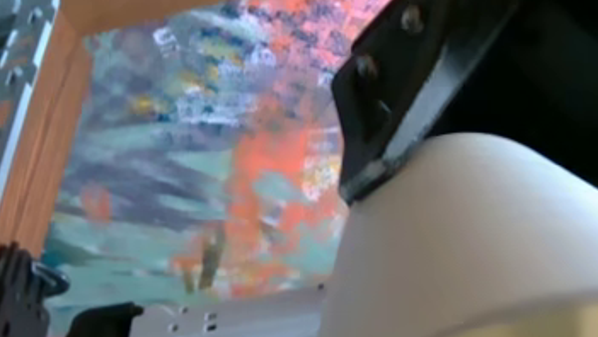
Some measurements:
Seen from the camera, the surface at (x=322, y=119) lies at a depth of 0.941 metres.
The distance from the camera to the surface at (x=280, y=278) is 1.231 metres.
As for the surface at (x=457, y=16) and the surface at (x=472, y=290), the farther away is the surface at (x=457, y=16).
Between the surface at (x=82, y=279) and the surface at (x=84, y=154), the one more in the foreground is the surface at (x=84, y=154).
From the viewpoint of this photo, the surface at (x=292, y=217) is 1.100 metres away.
Between the surface at (x=322, y=119) and the surface at (x=472, y=290), the distance is 0.879 metres.
